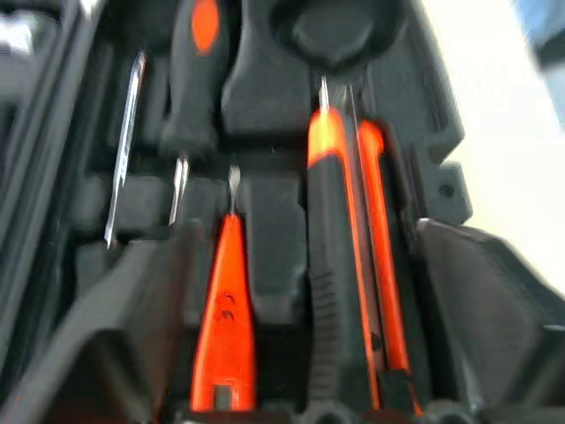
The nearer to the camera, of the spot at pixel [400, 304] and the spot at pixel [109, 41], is the spot at pixel [400, 304].
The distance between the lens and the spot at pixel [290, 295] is 109mm.
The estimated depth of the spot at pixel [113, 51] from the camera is 152mm.
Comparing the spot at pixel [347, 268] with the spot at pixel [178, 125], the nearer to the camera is the spot at pixel [347, 268].
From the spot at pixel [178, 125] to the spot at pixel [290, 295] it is 74mm.
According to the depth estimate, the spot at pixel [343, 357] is 84mm from the camera.
